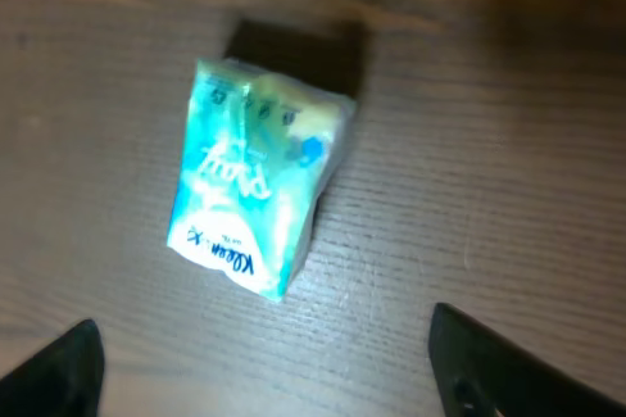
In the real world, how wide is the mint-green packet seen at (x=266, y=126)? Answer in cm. 4.7 centimetres
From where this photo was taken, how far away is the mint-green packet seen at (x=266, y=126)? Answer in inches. 4.9 inches
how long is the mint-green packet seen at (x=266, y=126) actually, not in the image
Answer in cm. 7.0 centimetres
